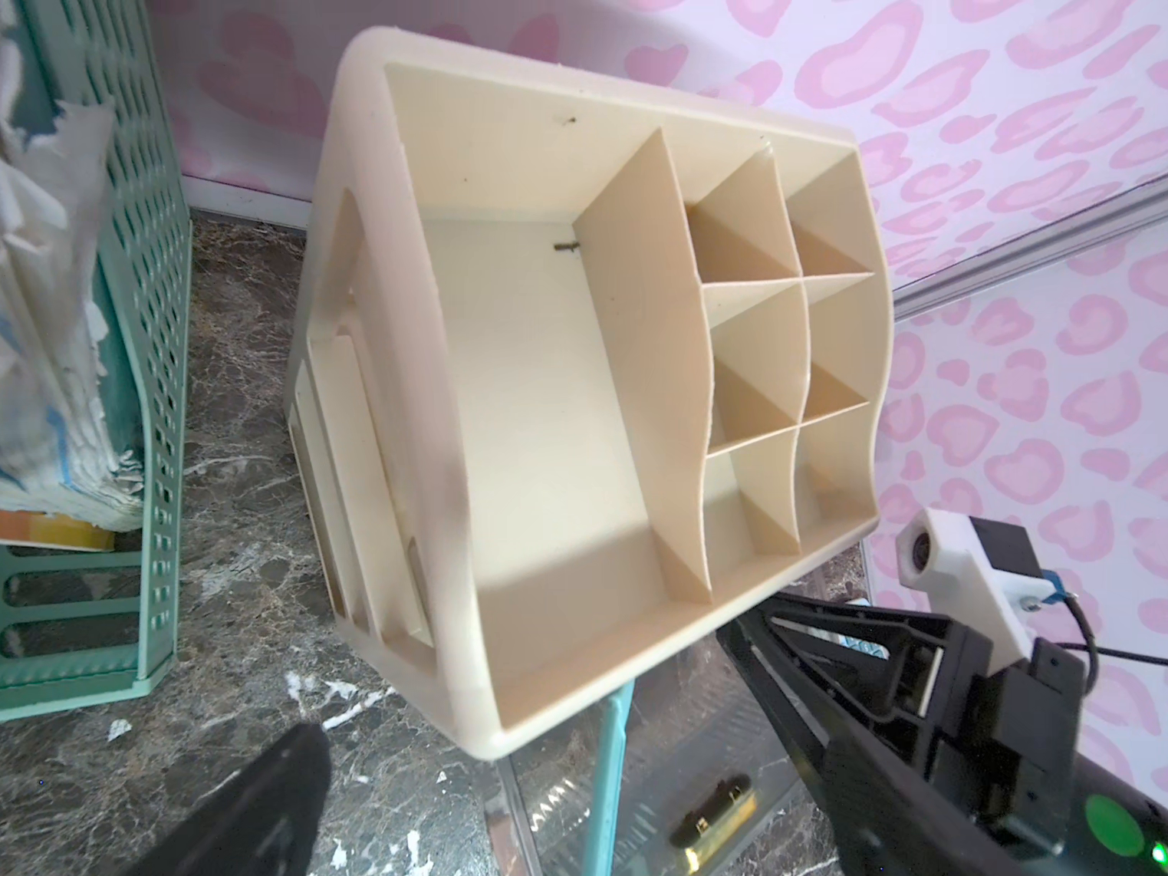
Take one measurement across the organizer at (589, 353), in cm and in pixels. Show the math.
Actual size ~ 16.9 cm
Edges: (540, 732), (635, 83)
Size in pixels = sqrt((635 - 540)**2 + (732 - 83)**2) = 656 px
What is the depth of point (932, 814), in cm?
7.0
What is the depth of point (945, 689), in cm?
18.6
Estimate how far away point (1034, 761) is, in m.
0.161
